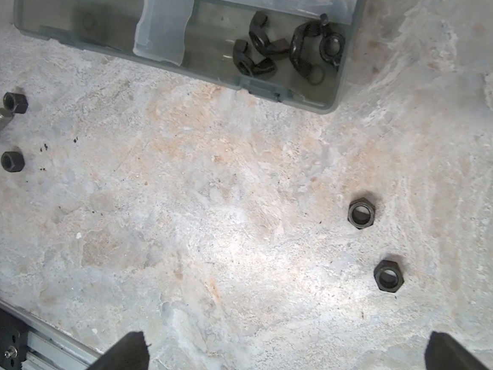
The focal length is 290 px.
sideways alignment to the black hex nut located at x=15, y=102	Left by 297 millimetres.
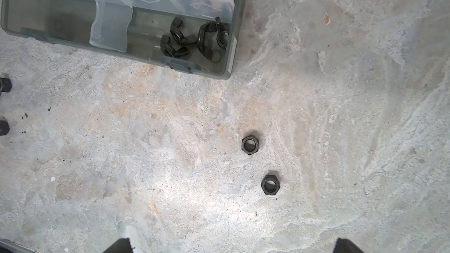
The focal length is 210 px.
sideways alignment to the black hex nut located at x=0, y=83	Left by 349 millimetres.
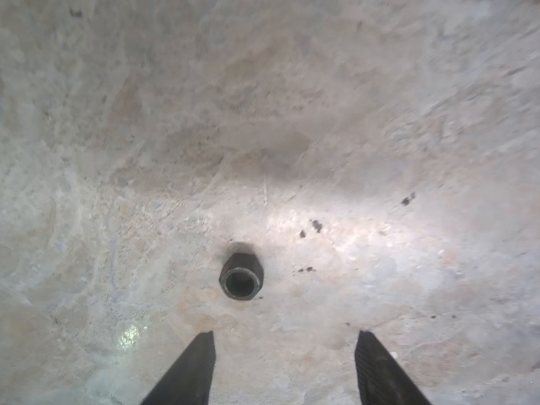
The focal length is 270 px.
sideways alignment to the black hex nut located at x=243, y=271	Left by 20 millimetres.
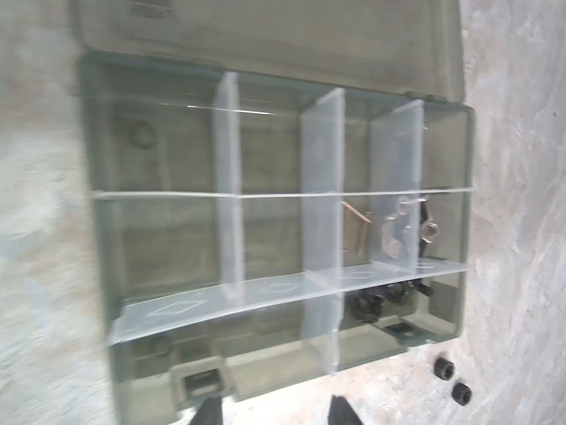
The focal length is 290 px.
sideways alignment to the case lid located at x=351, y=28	Right by 70 millimetres.
